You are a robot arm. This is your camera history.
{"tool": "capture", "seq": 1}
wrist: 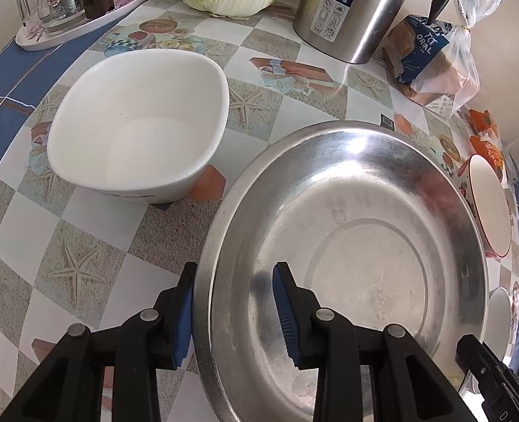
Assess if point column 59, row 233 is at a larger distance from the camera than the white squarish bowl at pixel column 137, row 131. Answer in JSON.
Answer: {"value": false}
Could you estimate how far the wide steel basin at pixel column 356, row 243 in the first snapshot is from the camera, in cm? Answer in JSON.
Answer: {"value_cm": 15.8}
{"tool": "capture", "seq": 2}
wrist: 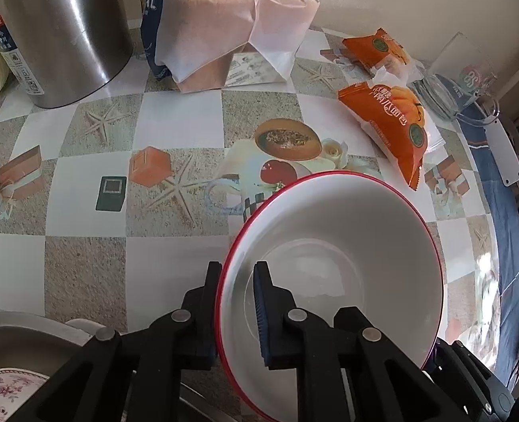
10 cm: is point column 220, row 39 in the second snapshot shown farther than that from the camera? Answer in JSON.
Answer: {"value": true}
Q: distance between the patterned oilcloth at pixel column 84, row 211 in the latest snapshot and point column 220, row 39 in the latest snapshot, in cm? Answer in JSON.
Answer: {"value_cm": 14.5}
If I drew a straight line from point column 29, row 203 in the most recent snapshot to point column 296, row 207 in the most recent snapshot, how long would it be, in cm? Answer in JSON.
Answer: {"value_cm": 19.3}
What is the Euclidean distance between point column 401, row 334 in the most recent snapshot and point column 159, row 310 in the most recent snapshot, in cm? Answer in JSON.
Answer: {"value_cm": 14.4}
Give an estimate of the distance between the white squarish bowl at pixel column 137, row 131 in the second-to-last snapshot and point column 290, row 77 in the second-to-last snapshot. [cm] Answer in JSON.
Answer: {"value_cm": 16.7}
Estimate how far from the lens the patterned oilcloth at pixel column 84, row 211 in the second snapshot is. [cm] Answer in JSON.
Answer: {"value_cm": 13.6}
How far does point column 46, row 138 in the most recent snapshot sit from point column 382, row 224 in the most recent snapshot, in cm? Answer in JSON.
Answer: {"value_cm": 25.9}
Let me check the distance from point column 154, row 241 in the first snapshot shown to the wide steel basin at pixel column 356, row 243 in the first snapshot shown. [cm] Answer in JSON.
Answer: {"value_cm": 13.9}
